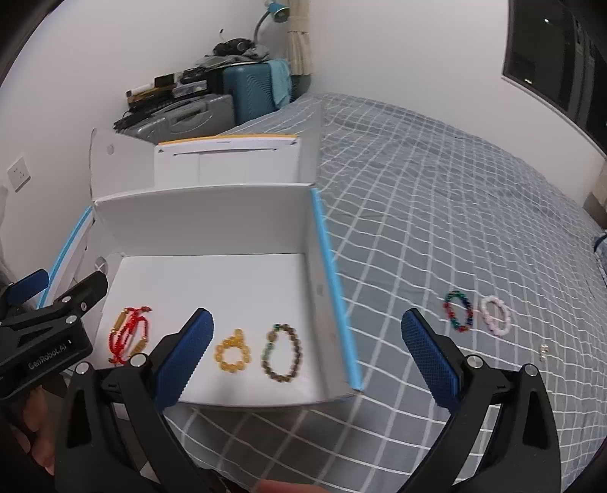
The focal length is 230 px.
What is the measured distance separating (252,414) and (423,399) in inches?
7.74

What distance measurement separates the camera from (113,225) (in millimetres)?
266

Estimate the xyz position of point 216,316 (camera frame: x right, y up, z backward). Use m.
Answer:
(-0.120, -0.089, -0.272)

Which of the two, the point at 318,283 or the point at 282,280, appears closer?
the point at 318,283

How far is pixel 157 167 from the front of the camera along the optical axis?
1.424ft

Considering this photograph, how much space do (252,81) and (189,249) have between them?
2.758ft

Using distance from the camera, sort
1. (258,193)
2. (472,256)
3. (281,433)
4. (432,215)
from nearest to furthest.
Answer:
(281,433), (258,193), (472,256), (432,215)

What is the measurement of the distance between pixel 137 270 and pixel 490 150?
1257mm

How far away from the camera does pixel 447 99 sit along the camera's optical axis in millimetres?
792

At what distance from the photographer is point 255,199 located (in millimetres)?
281

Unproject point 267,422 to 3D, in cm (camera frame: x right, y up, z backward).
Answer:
(-4.4, -18.2, -19.0)

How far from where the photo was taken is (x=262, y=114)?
92.9 cm

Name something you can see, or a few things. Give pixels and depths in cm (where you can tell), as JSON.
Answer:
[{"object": "open white box", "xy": [205, 216], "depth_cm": 28.7}, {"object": "blue lamp", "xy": [279, 11]}, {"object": "red cord bracelet", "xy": [128, 334]}, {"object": "pink bead bracelet", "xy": [495, 314]}, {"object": "multicoloured bead bracelet", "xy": [459, 310]}, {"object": "brown-green bead bracelet", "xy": [282, 352]}]

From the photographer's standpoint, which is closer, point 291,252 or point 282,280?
point 282,280

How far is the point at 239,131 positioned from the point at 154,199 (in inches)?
23.28

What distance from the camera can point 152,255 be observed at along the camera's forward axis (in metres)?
0.323

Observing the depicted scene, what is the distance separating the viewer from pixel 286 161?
0.481m

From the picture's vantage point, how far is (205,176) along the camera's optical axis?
46.2cm
